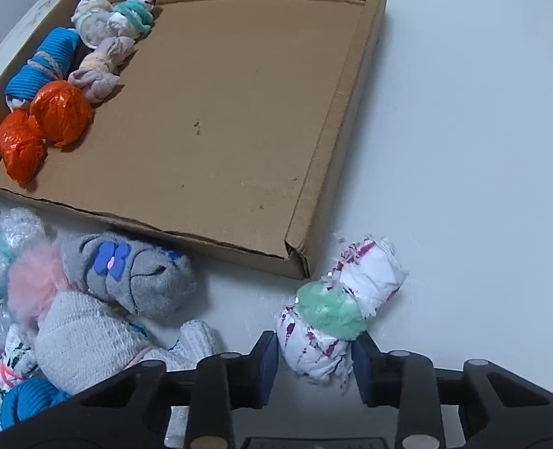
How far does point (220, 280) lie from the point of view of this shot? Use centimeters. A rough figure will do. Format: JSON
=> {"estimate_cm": 16}
